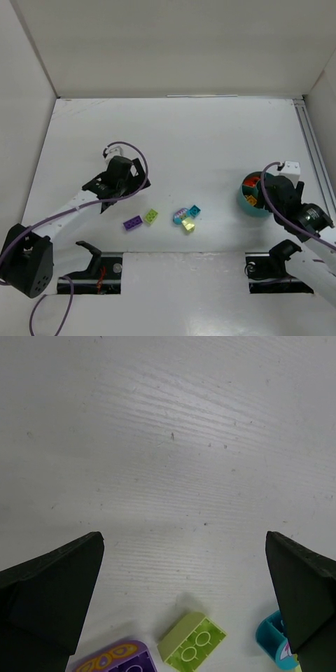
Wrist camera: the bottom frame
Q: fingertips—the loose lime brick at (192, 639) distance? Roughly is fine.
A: 0.11 metres
